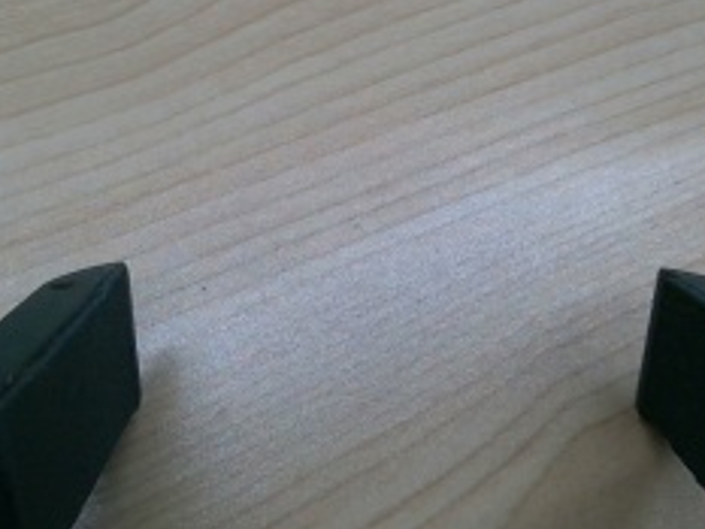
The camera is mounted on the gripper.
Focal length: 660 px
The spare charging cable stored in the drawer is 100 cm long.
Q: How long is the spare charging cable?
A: 100 cm
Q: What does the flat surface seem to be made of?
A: It looks like light-coloured wood, or a wood-look laminate.
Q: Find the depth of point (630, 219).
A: 12.7 cm.
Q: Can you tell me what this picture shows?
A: A close view of an empty, pale surface with wavy wood grain, with a dark gripper finger poking in at each side.
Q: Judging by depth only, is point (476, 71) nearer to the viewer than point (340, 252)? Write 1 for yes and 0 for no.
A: 0
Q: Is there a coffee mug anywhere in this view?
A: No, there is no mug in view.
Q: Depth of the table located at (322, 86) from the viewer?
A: 13.8 cm.
